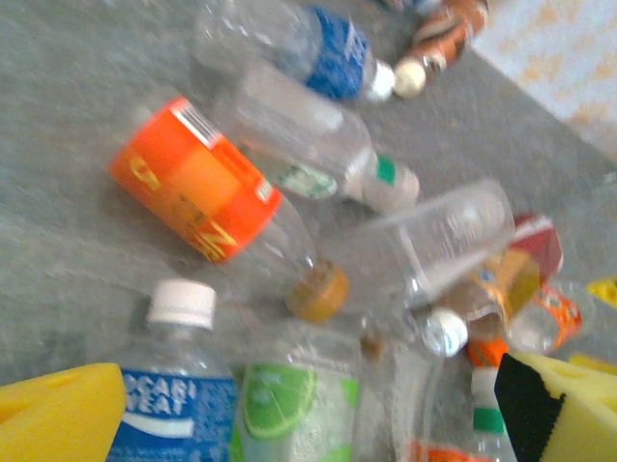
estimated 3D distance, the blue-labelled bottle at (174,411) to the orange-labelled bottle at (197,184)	0.10 m
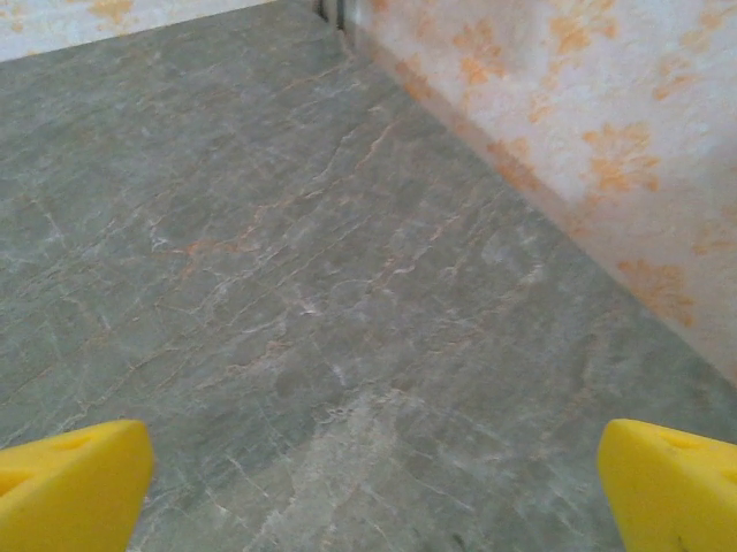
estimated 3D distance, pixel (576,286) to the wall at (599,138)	0.10 m
